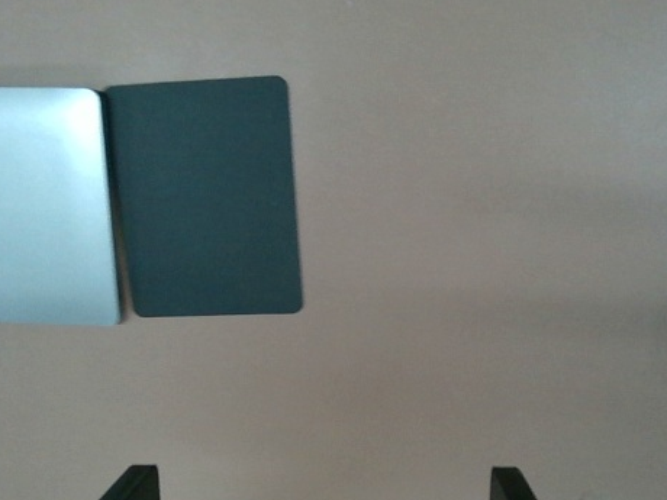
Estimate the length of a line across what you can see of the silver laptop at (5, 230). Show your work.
Real size ≈ 21.1 cm
Edges: (5, 87), (5, 321)
Apparent size = 321 - 87 = 234 px
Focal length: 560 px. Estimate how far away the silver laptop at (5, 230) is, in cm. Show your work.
Depth = focal length × real size / apparent size = 560 × 21.1 / 234 = 50.5 cm
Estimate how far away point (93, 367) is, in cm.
54.4
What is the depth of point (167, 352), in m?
0.537
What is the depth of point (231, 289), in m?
0.516
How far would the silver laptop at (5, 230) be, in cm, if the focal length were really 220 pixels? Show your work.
Depth = focal length × real size / apparent size = 220 × 21.1 / 234 = 19.8 cm
